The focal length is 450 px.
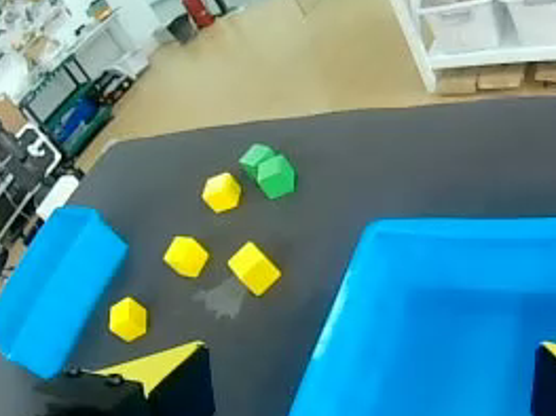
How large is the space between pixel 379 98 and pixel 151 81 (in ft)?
9.164

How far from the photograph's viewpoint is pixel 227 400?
1.155 ft

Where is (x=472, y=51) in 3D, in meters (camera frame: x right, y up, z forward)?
(0.672, 0.566, 1.416)

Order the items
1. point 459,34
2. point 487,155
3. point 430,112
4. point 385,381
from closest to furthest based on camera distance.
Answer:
point 385,381, point 487,155, point 430,112, point 459,34

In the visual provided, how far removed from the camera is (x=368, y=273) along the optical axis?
272 mm

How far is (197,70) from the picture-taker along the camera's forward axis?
3.364 metres

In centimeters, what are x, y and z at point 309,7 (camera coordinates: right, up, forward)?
(17.9, 148.3, 308.7)

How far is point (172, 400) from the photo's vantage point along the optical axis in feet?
0.303

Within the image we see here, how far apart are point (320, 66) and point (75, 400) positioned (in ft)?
7.846

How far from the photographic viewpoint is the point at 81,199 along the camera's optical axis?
862 mm

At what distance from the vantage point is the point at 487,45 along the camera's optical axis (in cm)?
136.1

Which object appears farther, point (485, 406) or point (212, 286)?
point (212, 286)

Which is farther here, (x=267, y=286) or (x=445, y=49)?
(x=445, y=49)

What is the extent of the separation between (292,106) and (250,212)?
1.735 m

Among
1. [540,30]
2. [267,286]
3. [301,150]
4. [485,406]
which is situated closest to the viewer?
[485,406]

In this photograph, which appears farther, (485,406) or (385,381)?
(385,381)

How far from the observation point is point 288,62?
2563 millimetres

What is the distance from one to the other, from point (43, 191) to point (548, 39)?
3.312m

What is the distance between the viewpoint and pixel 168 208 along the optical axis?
24.56 inches

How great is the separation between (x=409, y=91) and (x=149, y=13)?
399.4 centimetres

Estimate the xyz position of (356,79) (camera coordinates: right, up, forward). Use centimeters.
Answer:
(35.5, 61.1, 203.3)

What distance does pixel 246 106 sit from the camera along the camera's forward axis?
2.445 m

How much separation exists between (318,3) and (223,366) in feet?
10.337
